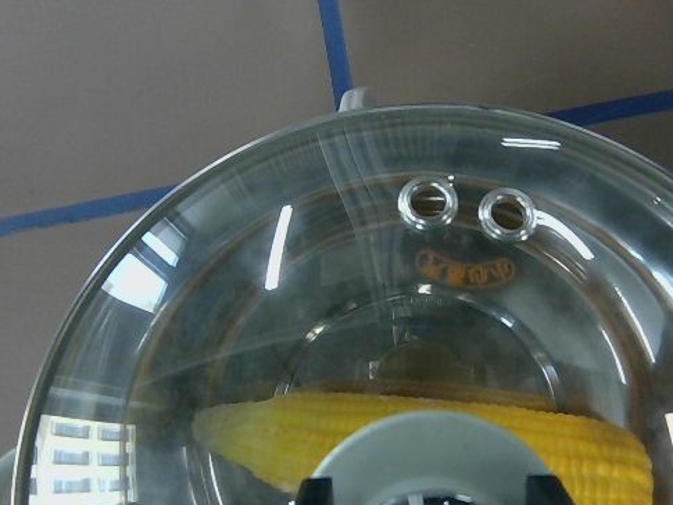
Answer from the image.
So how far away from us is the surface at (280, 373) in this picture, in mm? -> 264
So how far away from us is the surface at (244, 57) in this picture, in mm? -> 346
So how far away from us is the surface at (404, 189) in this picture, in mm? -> 222
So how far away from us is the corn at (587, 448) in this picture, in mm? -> 230
